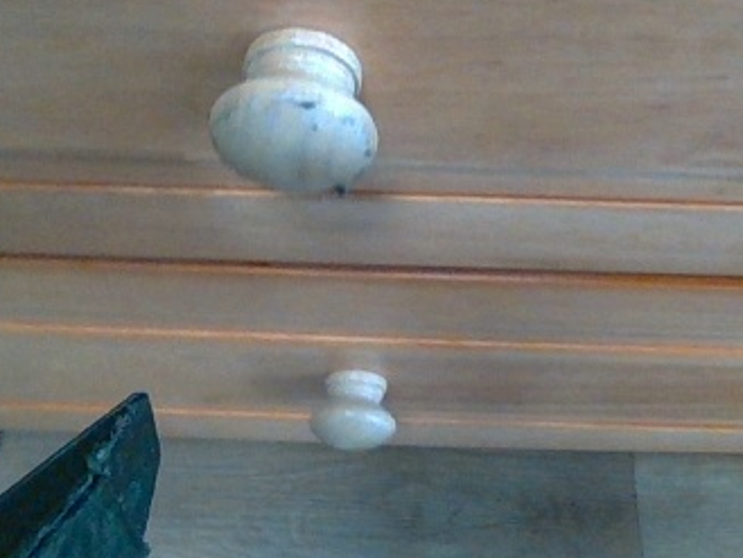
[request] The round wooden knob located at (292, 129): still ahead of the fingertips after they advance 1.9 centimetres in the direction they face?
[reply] Yep.
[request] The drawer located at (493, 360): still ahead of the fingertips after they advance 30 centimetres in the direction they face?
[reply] Nope.
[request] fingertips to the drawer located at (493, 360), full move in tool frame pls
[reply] 0.7 centimetres to the right / 9.3 centimetres down / 12.3 centimetres forward.
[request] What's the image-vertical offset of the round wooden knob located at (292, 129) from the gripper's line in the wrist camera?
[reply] 1.5 centimetres up.
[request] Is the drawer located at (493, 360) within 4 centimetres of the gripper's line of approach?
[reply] Nope.
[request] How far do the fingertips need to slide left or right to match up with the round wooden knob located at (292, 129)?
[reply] 2.9 centimetres to the left.
